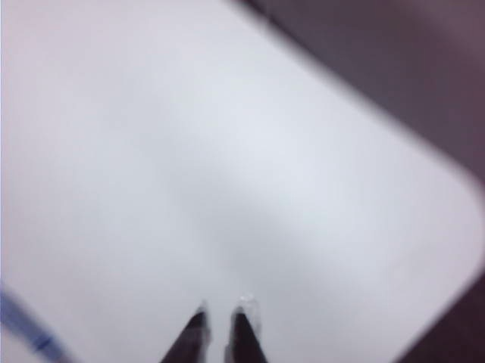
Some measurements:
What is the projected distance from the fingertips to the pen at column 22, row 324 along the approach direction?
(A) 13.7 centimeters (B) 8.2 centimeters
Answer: B
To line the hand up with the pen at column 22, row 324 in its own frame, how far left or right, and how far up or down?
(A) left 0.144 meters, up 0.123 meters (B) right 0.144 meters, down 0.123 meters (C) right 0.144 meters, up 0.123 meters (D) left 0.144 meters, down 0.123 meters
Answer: D
